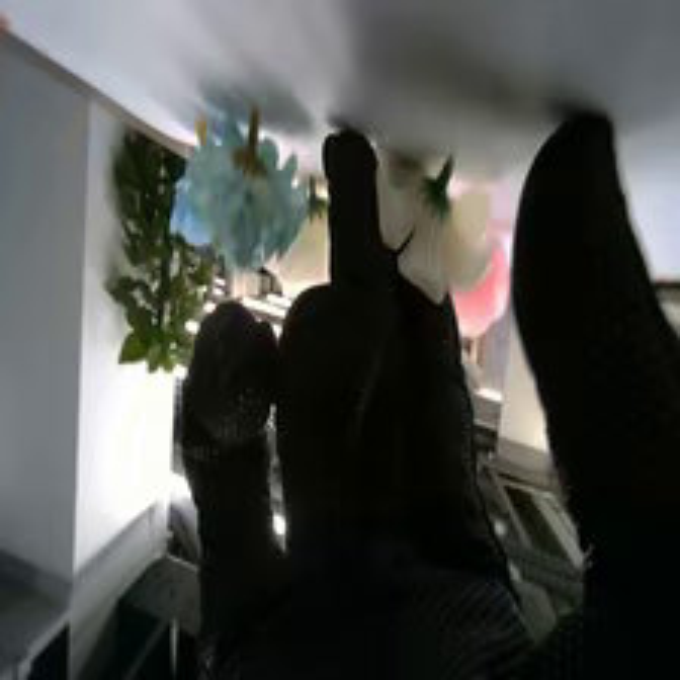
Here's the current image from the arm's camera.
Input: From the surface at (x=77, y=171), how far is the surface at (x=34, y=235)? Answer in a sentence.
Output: That's roughly 1.3 ft.
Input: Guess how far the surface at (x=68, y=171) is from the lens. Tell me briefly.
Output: About 8.1 ft.
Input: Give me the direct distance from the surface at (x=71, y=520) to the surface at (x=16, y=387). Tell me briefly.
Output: Best guess: 2.2 ft.
